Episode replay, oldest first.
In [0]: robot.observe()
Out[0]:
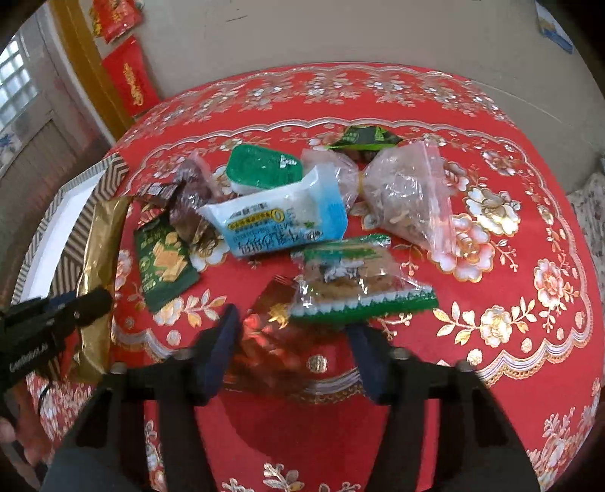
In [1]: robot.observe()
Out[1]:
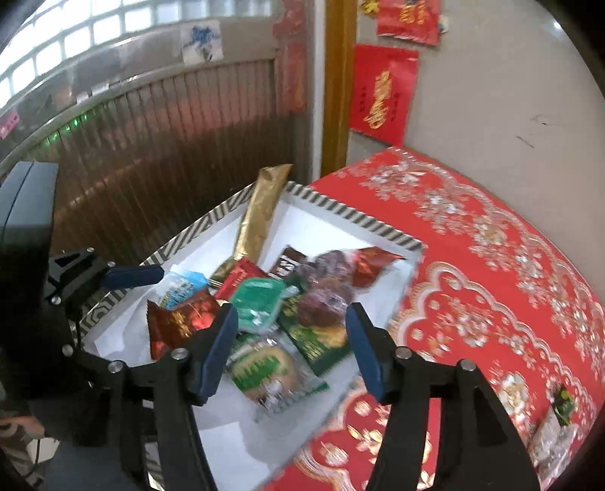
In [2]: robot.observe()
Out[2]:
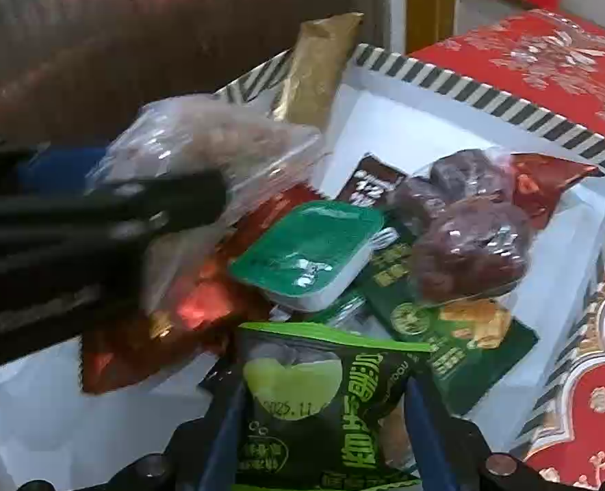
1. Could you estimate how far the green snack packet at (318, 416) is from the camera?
0.101 m
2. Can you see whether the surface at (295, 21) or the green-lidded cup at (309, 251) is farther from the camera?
the surface at (295, 21)
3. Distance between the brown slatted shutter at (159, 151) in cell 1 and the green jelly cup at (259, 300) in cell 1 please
0.354 m
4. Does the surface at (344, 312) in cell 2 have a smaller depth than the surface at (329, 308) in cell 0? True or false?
false
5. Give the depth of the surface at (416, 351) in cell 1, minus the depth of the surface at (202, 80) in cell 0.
-0.293 m
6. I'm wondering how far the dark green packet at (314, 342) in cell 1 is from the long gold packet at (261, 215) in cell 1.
0.144 m
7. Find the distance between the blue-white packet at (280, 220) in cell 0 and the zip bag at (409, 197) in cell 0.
0.082 m
